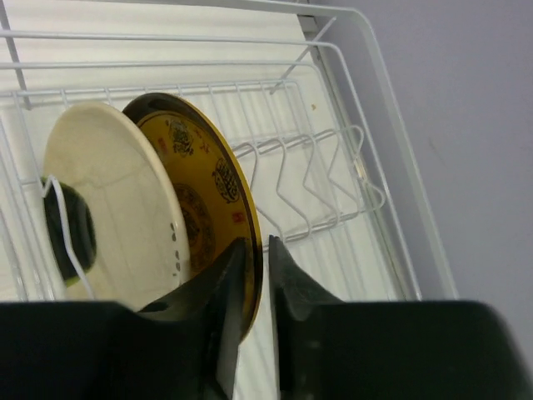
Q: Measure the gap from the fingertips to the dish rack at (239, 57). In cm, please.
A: 28.0 cm.
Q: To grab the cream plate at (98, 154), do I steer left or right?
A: Left.
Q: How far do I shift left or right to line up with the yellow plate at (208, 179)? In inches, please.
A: 1.0 in left.
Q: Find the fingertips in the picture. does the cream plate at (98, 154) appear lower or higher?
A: Higher.
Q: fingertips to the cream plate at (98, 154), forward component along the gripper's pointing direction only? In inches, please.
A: 2.4 in.
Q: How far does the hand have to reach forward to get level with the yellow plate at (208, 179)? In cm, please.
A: 3.8 cm.
